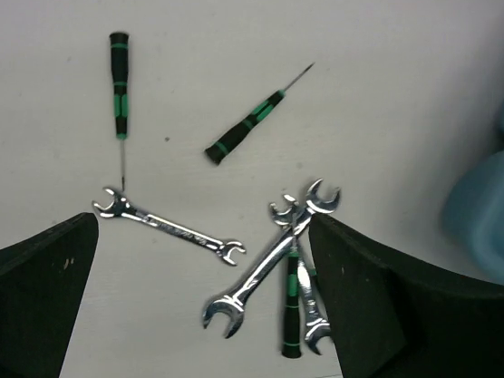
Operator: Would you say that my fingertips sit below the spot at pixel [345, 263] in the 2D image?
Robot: no
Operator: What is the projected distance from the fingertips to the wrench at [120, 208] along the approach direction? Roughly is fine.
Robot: around 11cm
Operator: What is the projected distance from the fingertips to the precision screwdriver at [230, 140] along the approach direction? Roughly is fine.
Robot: around 16cm
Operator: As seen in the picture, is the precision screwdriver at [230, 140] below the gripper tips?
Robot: no
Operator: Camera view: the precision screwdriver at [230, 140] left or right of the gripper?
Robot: right
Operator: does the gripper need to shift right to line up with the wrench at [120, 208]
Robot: no
